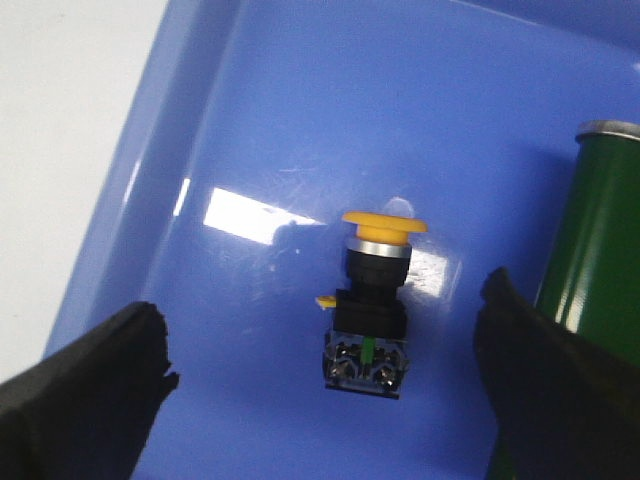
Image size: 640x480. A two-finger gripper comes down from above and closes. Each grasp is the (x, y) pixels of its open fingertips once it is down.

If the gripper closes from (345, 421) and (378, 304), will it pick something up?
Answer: No

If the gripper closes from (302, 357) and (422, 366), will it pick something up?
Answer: Yes

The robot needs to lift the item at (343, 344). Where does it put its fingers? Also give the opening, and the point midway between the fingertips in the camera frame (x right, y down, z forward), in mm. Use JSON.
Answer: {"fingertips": [[295, 288], [426, 308]], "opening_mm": 63, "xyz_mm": [19, 39, 235]}

